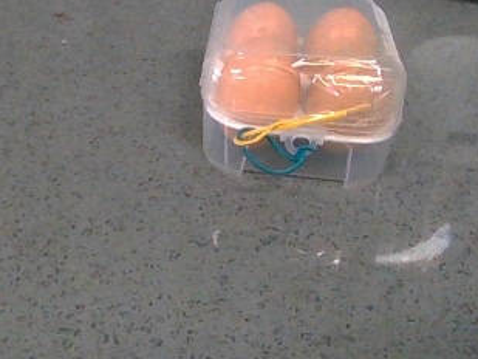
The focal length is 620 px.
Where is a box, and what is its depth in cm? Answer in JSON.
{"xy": [303, 75], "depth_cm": 29.5}
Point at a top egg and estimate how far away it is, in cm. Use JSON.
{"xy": [266, 20], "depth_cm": 33.7}
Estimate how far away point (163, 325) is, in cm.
23.6
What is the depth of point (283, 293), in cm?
25.2
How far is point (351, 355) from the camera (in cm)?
22.9
